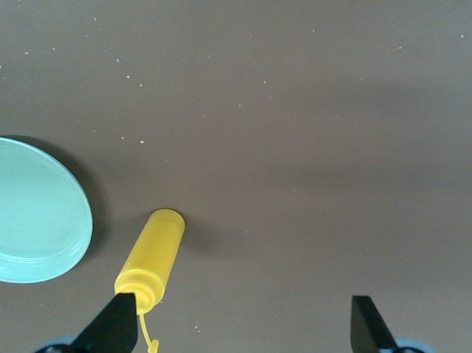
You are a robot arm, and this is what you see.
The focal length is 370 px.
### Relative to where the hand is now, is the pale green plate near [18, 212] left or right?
Left.

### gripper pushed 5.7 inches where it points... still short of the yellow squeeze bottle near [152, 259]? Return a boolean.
True

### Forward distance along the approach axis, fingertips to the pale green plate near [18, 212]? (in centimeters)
29.8 centimeters.

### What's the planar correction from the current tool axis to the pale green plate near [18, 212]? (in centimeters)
Left by 30.7 centimeters and down by 2.8 centimeters.

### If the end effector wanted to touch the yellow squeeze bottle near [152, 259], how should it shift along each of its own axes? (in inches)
Left by 4.3 inches, down by 2.2 inches and forward by 8.1 inches.

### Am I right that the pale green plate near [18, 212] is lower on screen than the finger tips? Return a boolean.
False.

